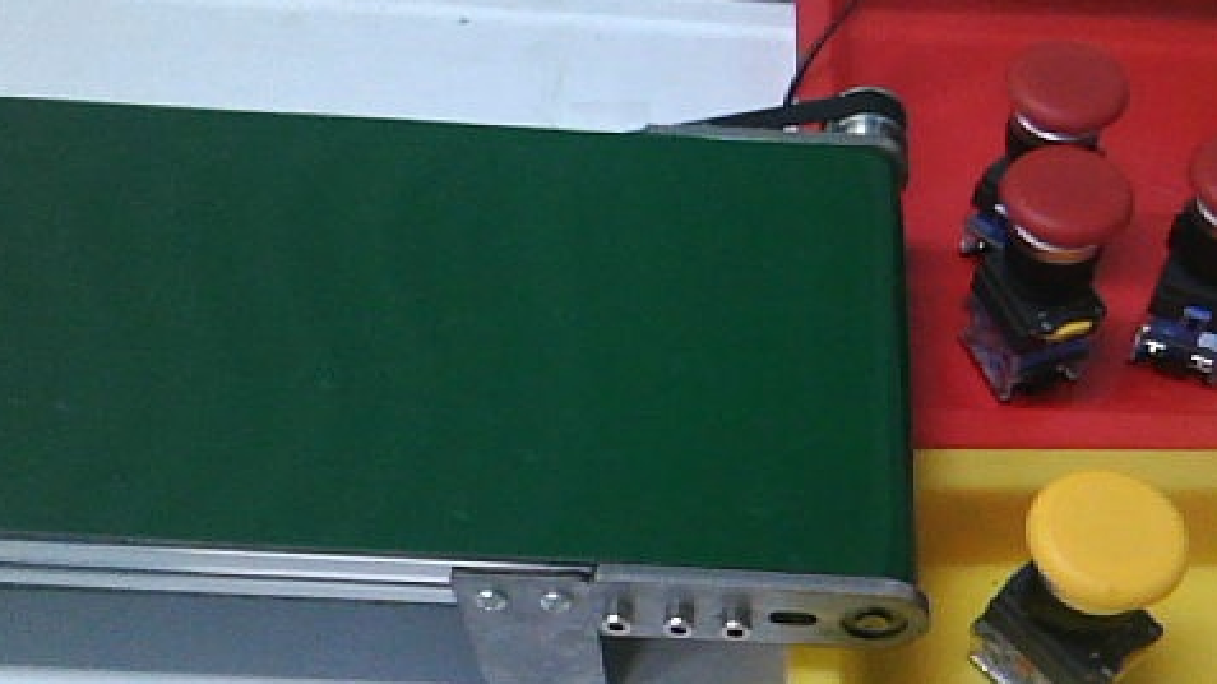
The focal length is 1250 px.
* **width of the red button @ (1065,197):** 0.04 m
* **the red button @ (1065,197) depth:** 0.36 m
